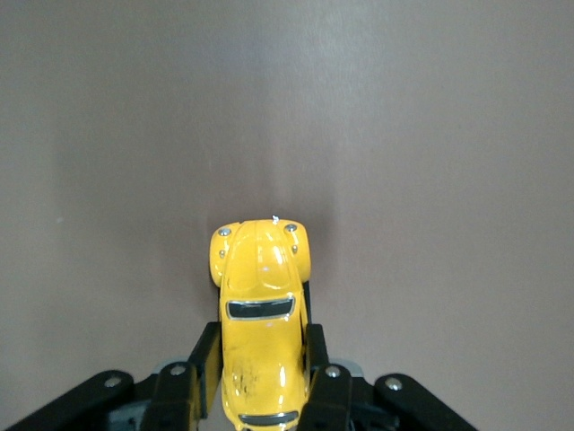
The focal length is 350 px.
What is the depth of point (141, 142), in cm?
17.6
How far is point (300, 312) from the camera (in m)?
0.148
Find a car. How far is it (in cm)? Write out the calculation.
Location: (260, 258)
Opposite edges: (221, 324), (307, 324)
Size in the image = 307 - 221 = 86 px
True size: about 3.6 cm
Distance from the camera = focal length * true size / size in the image = 350 * 3.6 / 86 = 14.7 cm
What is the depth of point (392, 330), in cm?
18.4
